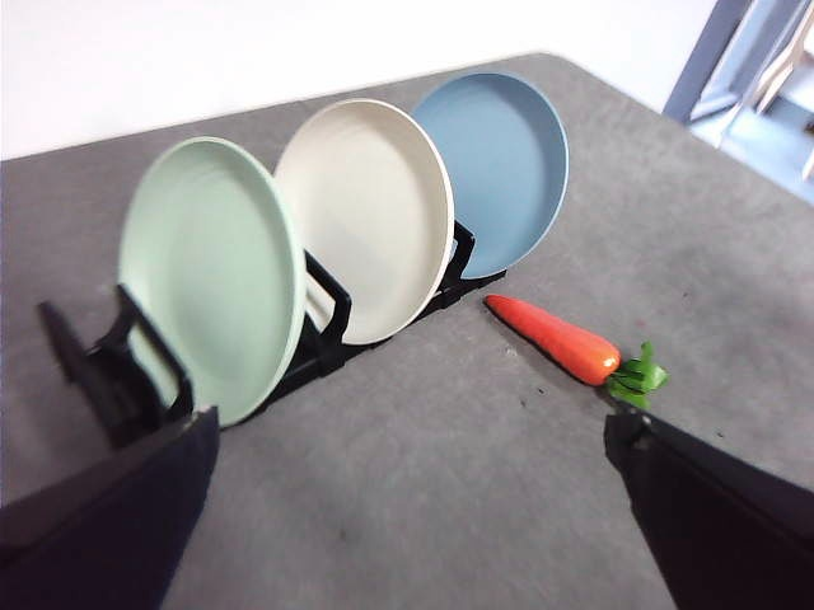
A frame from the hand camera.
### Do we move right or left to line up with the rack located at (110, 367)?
Left.

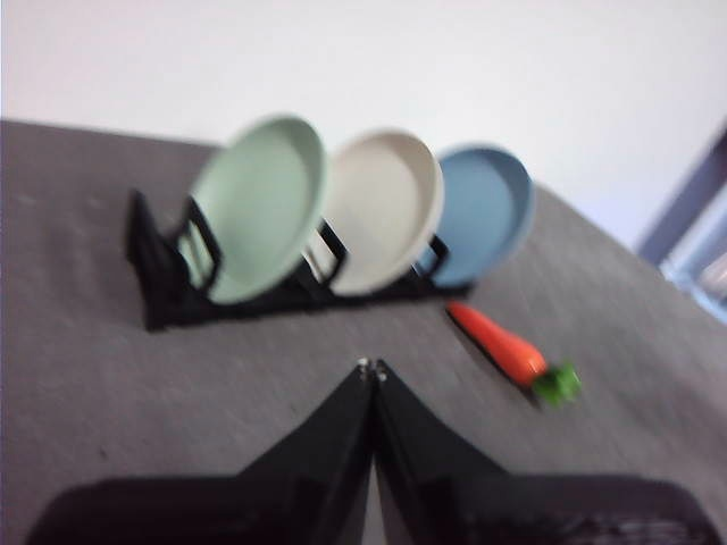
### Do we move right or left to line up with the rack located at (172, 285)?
Left.

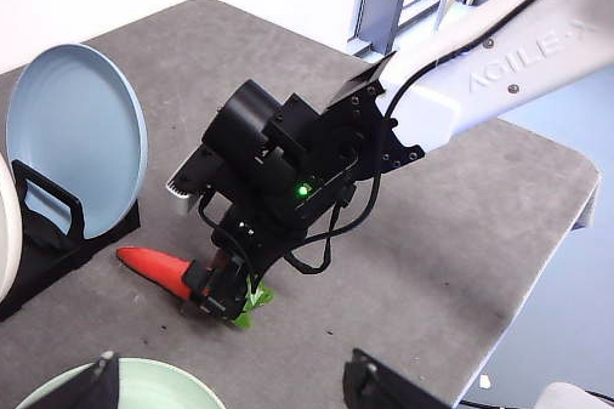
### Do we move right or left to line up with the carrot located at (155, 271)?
Left.

